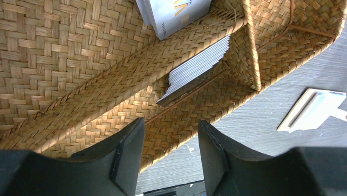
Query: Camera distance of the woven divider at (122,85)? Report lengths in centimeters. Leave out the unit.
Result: 14.1
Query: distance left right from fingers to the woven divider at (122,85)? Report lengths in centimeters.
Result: 3.7 left
